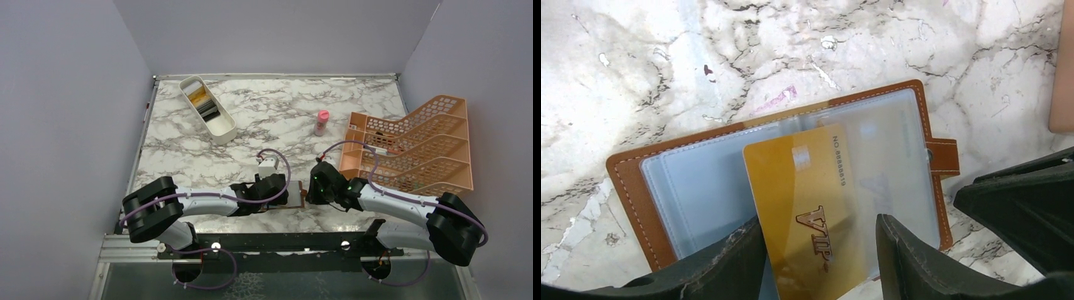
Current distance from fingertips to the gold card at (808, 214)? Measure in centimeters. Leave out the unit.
1
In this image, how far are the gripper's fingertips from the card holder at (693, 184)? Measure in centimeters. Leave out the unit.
6
